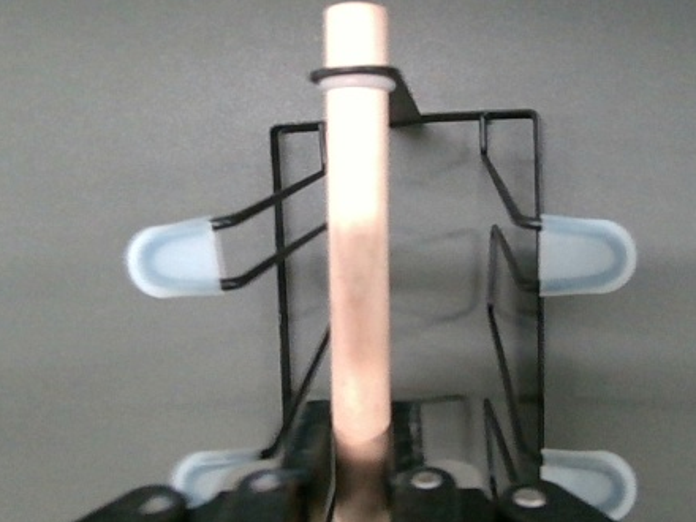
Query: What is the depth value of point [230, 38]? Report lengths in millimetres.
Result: Approximately 311 mm.
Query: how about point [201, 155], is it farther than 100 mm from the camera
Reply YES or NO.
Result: YES.
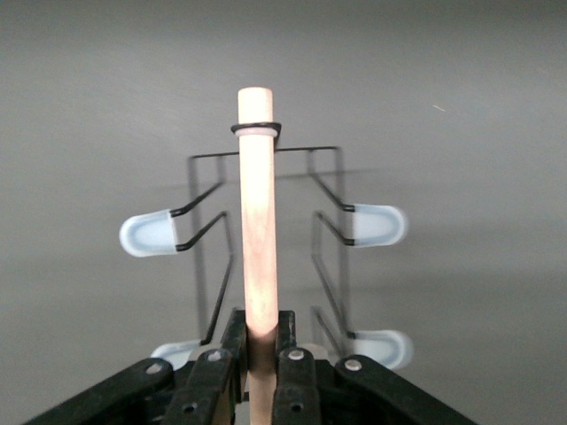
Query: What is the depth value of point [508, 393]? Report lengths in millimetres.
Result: Approximately 468 mm.
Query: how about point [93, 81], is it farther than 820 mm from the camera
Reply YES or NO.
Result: NO.
